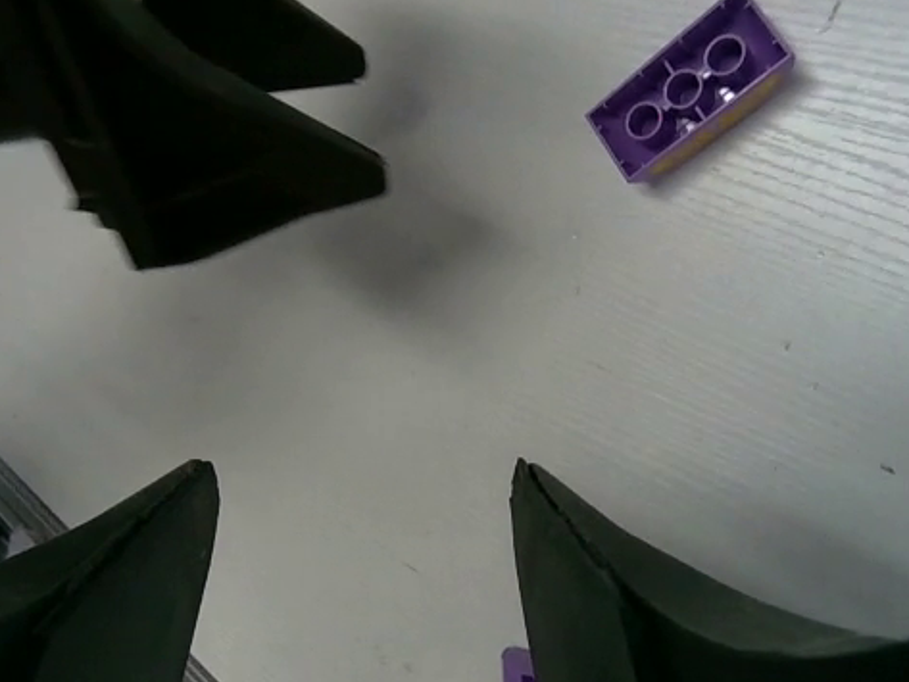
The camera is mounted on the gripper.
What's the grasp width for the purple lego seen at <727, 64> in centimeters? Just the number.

3.5

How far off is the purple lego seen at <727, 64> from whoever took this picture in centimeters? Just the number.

25.3

